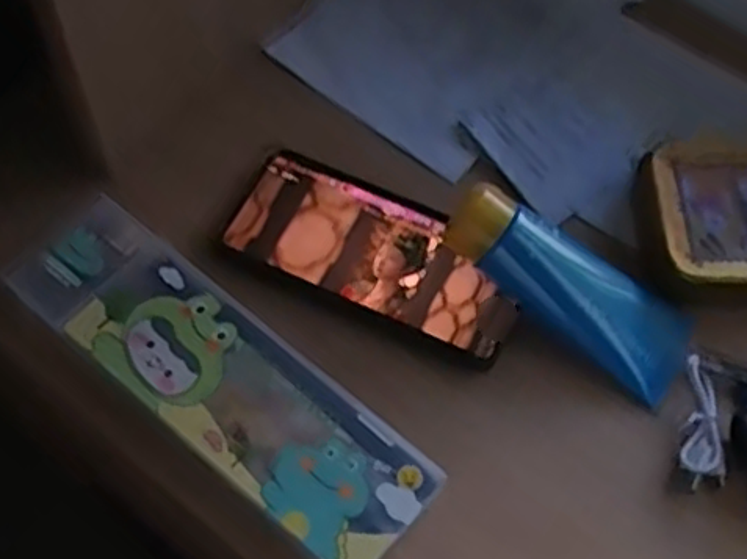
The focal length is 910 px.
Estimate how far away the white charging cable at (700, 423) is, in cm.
45.8
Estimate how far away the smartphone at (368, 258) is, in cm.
49.8
